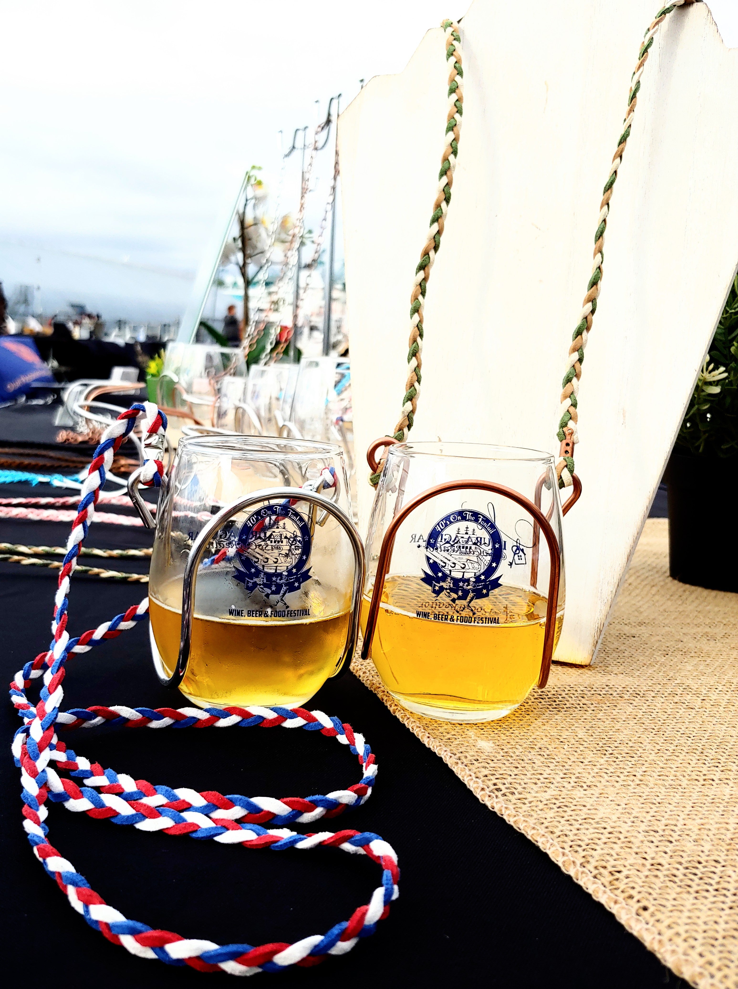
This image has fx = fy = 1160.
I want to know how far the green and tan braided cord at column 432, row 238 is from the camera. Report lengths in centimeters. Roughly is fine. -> 53 centimeters
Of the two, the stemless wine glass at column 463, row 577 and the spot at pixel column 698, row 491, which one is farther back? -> the spot at pixel column 698, row 491
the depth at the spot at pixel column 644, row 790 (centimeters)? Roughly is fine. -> 41 centimeters
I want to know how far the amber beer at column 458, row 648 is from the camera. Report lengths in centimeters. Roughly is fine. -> 45 centimeters
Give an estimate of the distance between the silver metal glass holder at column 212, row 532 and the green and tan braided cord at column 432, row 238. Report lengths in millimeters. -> 192 millimeters
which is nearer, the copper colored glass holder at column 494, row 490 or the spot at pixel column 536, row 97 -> the copper colored glass holder at column 494, row 490
